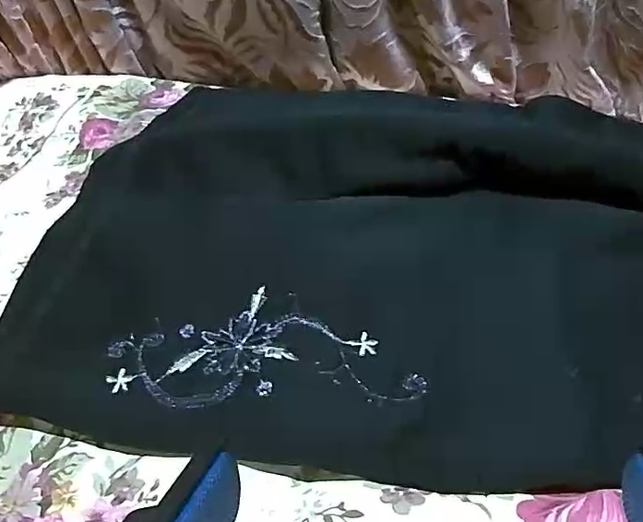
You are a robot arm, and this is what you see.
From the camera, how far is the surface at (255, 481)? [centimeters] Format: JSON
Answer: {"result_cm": 22.0}
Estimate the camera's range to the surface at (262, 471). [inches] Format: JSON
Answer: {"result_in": 8.8}
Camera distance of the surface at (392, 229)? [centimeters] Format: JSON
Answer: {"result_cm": 32.8}
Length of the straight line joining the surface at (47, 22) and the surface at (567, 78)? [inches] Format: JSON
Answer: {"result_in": 22.2}
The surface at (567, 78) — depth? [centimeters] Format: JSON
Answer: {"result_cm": 49.2}
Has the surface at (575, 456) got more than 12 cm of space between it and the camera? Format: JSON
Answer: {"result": true}
